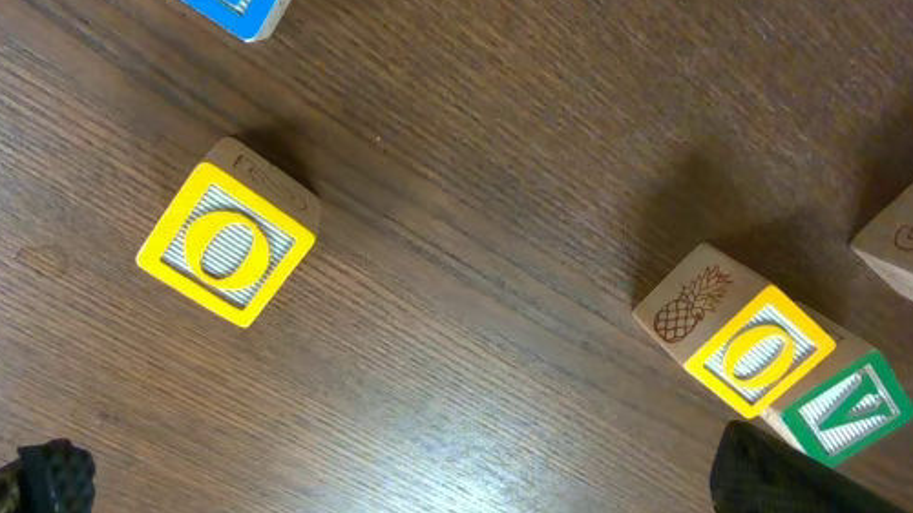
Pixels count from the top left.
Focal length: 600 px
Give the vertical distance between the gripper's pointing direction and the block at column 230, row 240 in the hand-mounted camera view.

1.8 cm up

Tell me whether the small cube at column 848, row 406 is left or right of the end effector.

right

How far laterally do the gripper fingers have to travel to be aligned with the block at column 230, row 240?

3.3 cm to the left

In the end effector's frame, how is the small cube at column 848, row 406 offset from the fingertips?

12.8 cm to the right, then 3.5 cm down, then 5.7 cm forward

